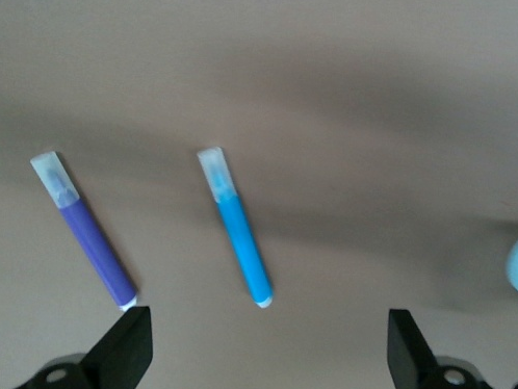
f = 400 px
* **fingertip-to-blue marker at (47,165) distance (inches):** 7.5
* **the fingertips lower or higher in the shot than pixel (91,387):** higher
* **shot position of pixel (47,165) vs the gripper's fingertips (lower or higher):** higher
